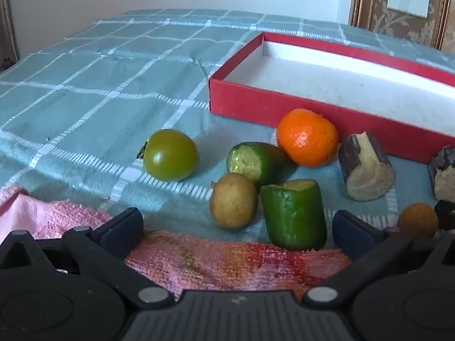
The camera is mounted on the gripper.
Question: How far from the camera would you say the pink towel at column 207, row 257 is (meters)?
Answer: 0.123 m.

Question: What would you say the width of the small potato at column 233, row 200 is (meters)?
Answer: I'd say 0.025 m.

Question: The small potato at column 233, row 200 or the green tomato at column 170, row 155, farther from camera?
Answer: I'd go with the green tomato.

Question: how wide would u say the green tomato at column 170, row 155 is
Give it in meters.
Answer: Just about 0.035 m.

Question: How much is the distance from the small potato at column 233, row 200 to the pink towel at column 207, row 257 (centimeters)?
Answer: It's about 3.3 cm.

